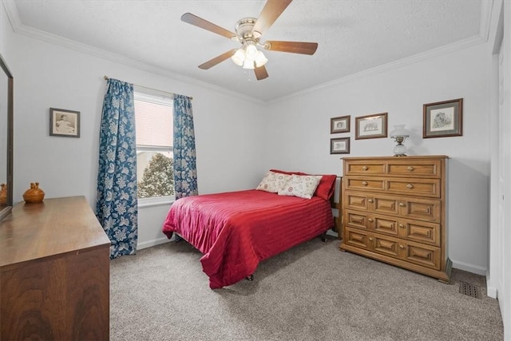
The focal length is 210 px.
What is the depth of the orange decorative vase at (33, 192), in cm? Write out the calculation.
Opposite edges: (22, 194), (44, 194)
Physical size ≈ 20.0 cm
Size in the image = 44 − 22 = 22 px
Depth = focal length × physical size / size in the image = 210 × 20.0 / 22 = 190.9 cm
